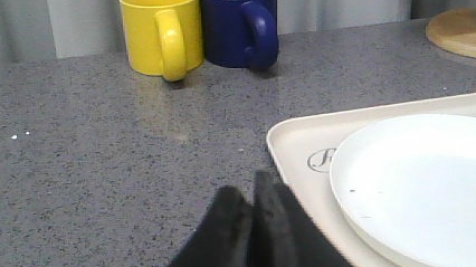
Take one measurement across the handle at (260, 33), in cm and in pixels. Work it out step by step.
Real size ≈ 7.0 cm
Edges: (258, 3), (263, 68)
Size in the image = √((263 - 258)² + (68 - 3)²) = 65 px
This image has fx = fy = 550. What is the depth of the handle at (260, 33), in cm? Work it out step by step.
Distance = focal length × real size / size in the image = 550 × 7.0 / 65 = 59.2 cm
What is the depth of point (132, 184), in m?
0.430
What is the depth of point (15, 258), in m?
0.363
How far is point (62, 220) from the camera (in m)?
0.395
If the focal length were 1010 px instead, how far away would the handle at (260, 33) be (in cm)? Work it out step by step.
Distance = focal length × real size / size in the image = 1010 × 7.0 / 65 = 108.8 cm
